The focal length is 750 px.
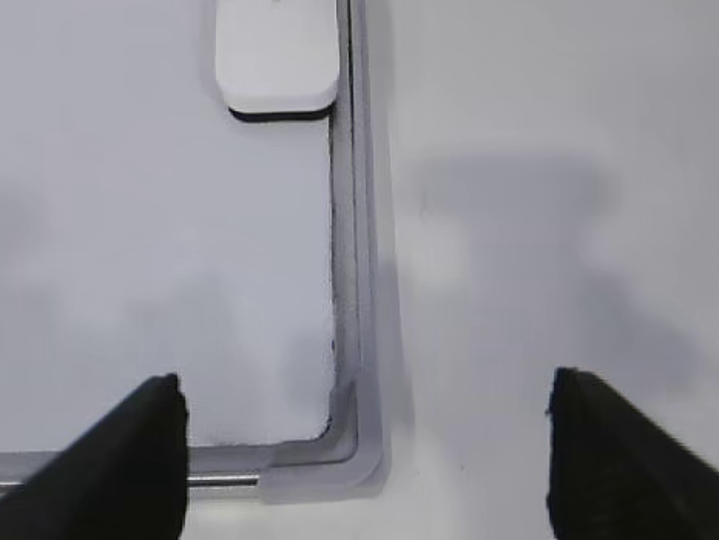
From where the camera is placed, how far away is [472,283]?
0.348m

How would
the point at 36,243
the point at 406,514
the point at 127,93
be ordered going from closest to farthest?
the point at 406,514, the point at 36,243, the point at 127,93

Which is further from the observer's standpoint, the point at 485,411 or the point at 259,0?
the point at 259,0

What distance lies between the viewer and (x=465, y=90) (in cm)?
40.9

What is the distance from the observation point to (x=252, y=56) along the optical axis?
37.7 cm

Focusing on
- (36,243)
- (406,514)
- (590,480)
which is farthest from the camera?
(36,243)

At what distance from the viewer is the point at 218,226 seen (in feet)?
1.166

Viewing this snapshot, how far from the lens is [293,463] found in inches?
11.35

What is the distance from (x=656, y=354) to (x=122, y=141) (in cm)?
27.2

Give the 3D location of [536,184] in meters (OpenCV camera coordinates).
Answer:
(0.089, -0.043, 0.378)

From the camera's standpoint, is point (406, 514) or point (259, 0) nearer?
point (406, 514)

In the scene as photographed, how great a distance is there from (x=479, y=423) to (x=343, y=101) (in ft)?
0.600

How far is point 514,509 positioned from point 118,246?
0.679 ft

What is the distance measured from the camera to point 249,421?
0.996 feet

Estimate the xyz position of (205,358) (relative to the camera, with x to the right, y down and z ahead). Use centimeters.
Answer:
(-6.4, 3.7, 31.9)

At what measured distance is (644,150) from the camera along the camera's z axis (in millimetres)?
391

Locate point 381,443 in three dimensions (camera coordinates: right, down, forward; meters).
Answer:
(0.009, 0.067, 0.291)

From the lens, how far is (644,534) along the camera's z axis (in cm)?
8.7

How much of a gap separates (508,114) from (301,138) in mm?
111

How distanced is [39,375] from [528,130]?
0.261 m

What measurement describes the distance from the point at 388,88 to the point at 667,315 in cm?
18.4

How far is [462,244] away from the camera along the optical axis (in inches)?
14.12
